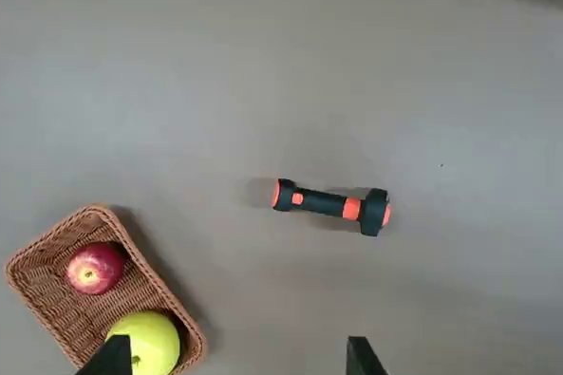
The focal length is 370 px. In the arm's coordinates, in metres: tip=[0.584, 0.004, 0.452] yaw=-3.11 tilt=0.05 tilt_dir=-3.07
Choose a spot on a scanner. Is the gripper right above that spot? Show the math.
Scanner: at (330, 203)
Where the gripper would land: (246, 219)
Error right in the picture: about 0.127 m
Error up in the picture: about 0.029 m
Picture right, in the arm's axes = (cos(yaw), sin(yaw)) = (cos(-3.11), sin(-3.11)) = (-1.000, -0.032)
Picture up, in the arm's axes = (-sin(yaw), cos(yaw)) = (0.032, -1.000)
Move = error right * picture right + error up * picture up = 0.127 * (-1.000, -0.032) + 0.029 * (0.032, -1.000) = (-0.126, -0.033) m
Target = tip + move = (0.584, 0.004) + (-0.126, -0.033) = (0.458, -0.029) m
Length of the move = sqrt((-0.126)^2 + (-0.033)^2) = 0.130 m
Lined up (within 0.02 m)? 0.130 >= 0.02, so no
